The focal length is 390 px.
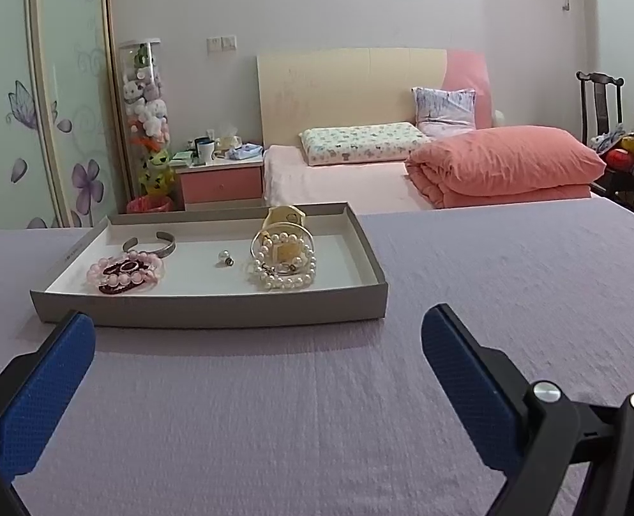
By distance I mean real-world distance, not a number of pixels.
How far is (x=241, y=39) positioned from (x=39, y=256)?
200.0 centimetres

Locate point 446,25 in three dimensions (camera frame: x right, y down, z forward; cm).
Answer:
(87.7, -141.1, 208.8)

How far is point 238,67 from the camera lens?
6.769 feet

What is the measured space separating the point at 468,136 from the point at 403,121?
93.9 centimetres

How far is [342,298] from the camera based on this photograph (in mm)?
318

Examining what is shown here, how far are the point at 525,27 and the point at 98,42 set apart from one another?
2794 millimetres

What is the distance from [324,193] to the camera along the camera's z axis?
1535 mm

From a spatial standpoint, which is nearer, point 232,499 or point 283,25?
point 232,499

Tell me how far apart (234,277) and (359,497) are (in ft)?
0.879

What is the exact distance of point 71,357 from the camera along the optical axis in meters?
0.086

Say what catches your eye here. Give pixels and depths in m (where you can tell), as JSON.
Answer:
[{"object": "pink nightstand", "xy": [218, 181], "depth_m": 1.995}, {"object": "small silver earring", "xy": [225, 257], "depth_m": 0.442}, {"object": "shallow grey tray", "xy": [207, 310], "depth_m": 0.312}, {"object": "silver cuff", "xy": [149, 244]}, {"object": "bed", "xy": [438, 171], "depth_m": 1.343}]

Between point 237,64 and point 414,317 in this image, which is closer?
point 414,317

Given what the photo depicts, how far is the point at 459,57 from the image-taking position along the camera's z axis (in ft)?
6.991

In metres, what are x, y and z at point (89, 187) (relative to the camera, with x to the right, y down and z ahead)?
(-1.131, -0.329, 1.711)

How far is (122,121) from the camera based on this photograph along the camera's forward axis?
2.082 m

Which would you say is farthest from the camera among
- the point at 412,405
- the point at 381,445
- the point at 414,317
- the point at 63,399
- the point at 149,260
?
the point at 149,260

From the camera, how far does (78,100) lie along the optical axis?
61.08 inches

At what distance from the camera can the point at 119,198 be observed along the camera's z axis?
2.116 meters
